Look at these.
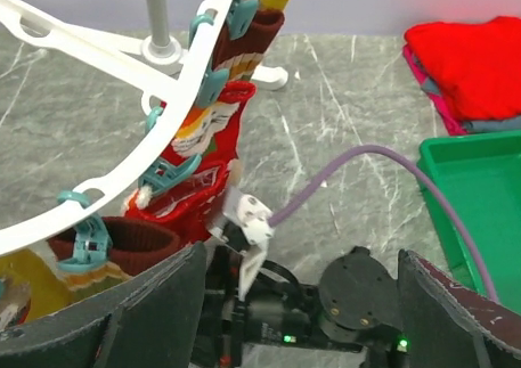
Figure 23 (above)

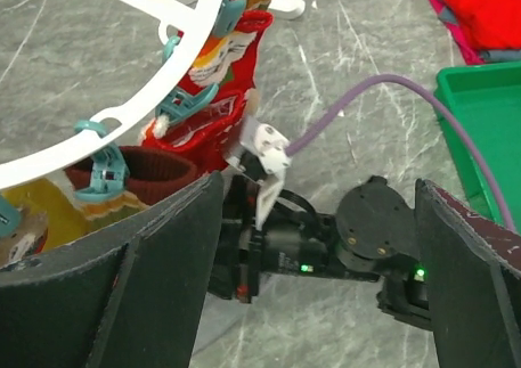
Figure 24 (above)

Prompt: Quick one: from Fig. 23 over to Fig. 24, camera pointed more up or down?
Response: down

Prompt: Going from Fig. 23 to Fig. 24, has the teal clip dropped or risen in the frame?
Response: risen

